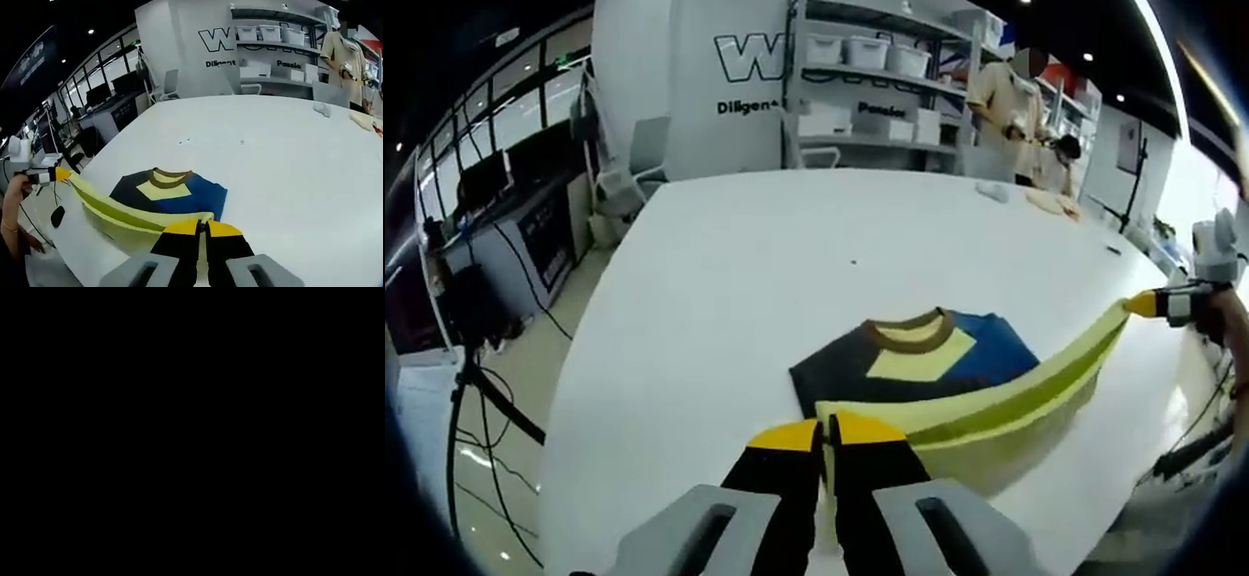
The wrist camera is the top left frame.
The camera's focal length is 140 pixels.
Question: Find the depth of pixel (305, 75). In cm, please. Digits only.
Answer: 139.8

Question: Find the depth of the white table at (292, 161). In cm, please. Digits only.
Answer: 33.8

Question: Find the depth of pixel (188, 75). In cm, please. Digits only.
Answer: 245.9

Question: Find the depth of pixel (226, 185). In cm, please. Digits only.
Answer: 33.4

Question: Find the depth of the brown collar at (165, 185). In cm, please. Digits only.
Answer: 36.8

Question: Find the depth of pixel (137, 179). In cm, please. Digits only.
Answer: 41.2

